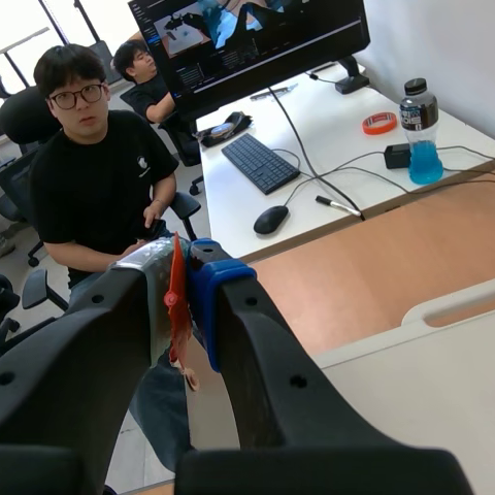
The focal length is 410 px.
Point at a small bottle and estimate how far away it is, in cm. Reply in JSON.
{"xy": [420, 112], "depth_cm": 78.6}
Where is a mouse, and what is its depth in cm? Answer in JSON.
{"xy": [268, 222], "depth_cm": 96.8}
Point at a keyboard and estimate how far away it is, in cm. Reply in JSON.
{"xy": [264, 167], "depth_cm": 119.3}
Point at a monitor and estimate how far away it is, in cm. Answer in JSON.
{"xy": [218, 51], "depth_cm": 117.1}
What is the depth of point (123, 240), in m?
1.338
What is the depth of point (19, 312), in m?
2.465
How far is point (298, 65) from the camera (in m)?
1.205
